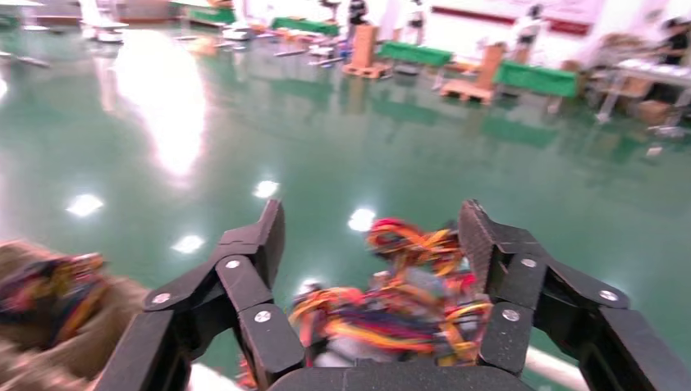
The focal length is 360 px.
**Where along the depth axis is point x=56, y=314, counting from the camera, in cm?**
38.0

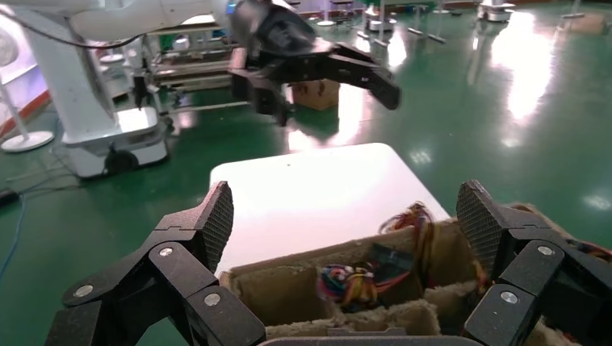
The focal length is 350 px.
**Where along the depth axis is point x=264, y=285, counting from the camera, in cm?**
39.2

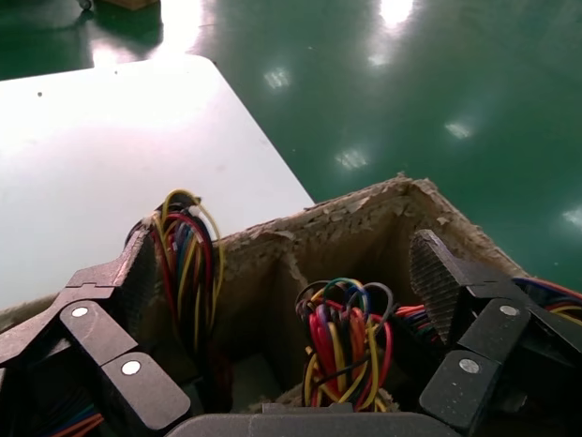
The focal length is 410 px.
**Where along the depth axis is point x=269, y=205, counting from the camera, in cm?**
60.2

